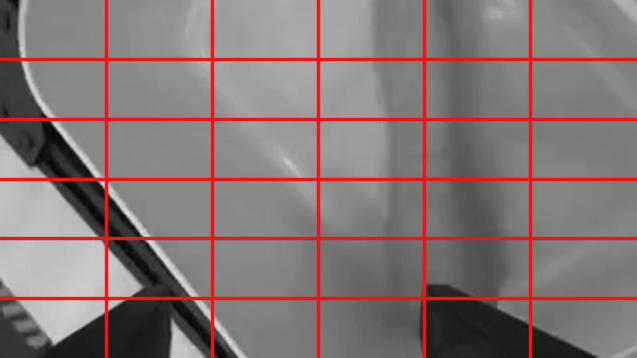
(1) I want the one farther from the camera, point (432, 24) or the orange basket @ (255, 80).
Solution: Farther: the orange basket @ (255, 80)
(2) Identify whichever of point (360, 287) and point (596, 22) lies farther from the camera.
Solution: Point (360, 287) is the more distant one.
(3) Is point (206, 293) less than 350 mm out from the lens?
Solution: Yes.
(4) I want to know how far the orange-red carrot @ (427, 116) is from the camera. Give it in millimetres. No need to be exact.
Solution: The orange-red carrot @ (427, 116) sits about 196 mm away.
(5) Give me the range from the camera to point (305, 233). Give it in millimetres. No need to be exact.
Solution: Approximately 240 mm.
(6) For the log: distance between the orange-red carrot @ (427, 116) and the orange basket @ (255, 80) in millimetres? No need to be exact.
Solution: 82 mm or so.
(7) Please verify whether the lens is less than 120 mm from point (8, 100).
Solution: No.
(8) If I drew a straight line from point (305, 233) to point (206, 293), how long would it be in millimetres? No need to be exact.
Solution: About 58 mm apart.
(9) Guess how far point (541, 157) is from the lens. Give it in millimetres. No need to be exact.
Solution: It's about 213 mm away.
